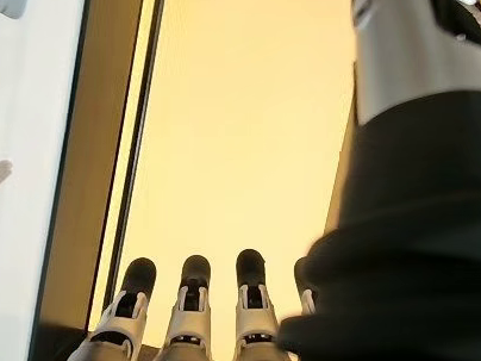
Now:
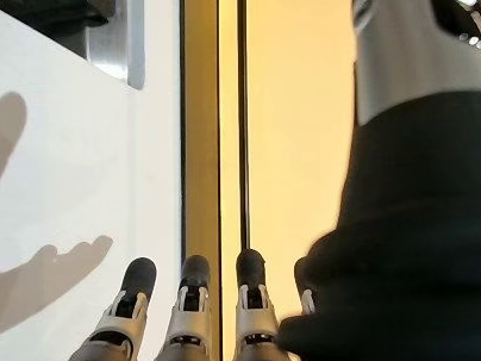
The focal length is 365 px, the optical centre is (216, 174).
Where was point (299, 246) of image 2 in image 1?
[189, 215]
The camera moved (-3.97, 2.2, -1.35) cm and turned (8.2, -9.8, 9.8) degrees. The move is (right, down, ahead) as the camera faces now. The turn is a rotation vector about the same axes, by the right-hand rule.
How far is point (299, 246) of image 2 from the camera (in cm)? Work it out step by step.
Match in image 1: (189, 215)
Lens distortion: small
Without the rotation = (189, 215) rotated by (-8.2, 9.8, -9.8) degrees = (264, 268)
Parallax in x = 264 - 299 = -35 px
Pixels from centre = 264 - 216 = 48 px
Depth = (focal length * move right - pixels from centre * move ahead) / parallax = (365 * (-3.97) - 48 * (-1.35)) / (-35) = (-1449.05 - (-64.8)) / (-35) = -1384.25 / (-35) = 39.5 cm
